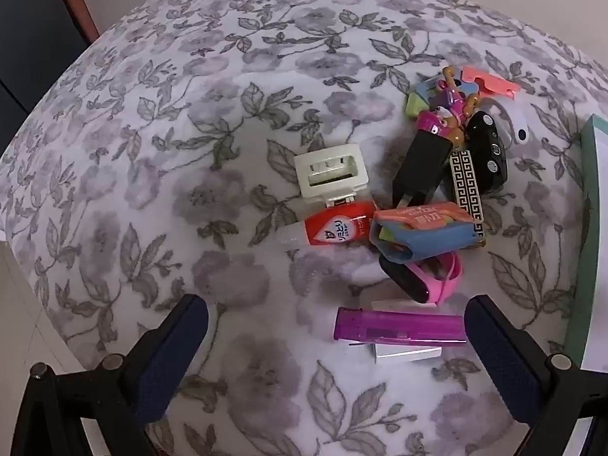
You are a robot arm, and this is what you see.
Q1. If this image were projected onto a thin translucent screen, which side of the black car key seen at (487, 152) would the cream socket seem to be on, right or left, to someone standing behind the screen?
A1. Right

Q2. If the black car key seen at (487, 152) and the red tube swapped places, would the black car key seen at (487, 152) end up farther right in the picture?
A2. No

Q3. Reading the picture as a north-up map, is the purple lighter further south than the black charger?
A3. Yes

